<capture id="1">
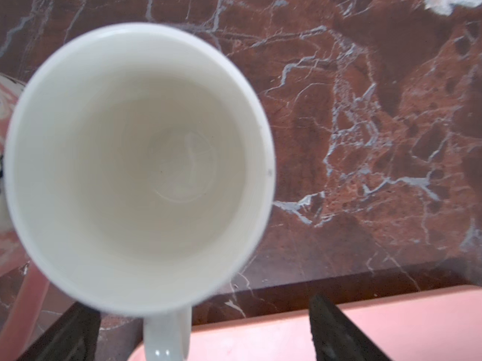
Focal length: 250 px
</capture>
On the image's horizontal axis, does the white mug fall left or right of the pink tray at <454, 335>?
Left.
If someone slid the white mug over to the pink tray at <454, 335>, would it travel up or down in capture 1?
Down.
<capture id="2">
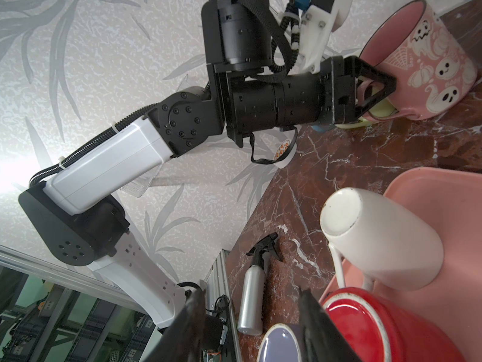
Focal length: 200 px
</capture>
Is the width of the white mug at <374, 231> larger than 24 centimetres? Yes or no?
No.
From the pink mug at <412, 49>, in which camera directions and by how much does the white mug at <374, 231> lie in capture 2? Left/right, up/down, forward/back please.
7.2 centimetres left / 18.4 centimetres down / 4.7 centimetres back.
